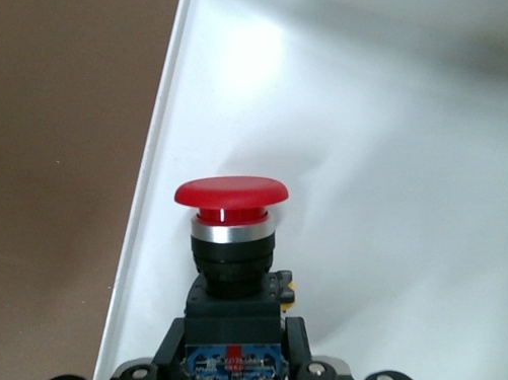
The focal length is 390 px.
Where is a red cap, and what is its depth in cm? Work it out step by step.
Location: (227, 201)
Opposite edges: (175, 201), (281, 201)
Size in the image = 281 - 175 = 106 px
Actual size: about 3.8 cm
Depth = focal length * actual size / size in the image = 390 * 3.8 / 106 = 14.0 cm
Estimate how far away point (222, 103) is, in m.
0.23
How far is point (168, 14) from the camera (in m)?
0.31
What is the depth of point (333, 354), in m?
0.24
